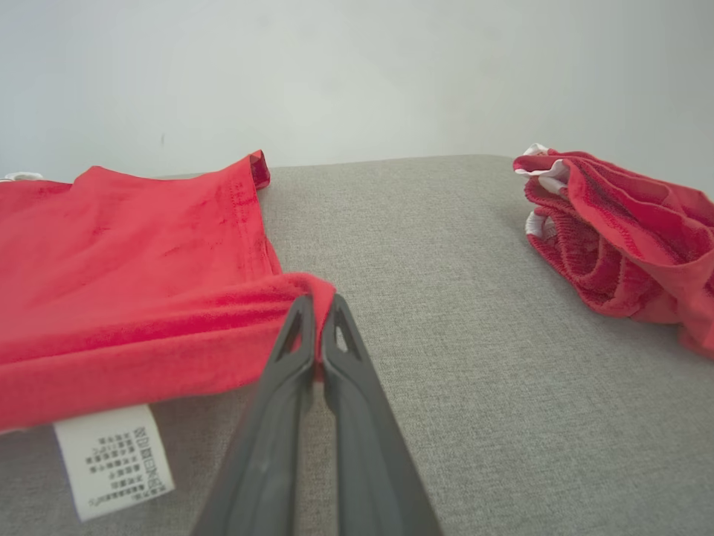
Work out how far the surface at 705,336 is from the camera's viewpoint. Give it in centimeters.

18 cm.

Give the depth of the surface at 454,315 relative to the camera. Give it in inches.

8 in.

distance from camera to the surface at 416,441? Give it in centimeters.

15 cm.

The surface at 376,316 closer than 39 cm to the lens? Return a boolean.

True

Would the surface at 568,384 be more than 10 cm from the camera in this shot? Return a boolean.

True

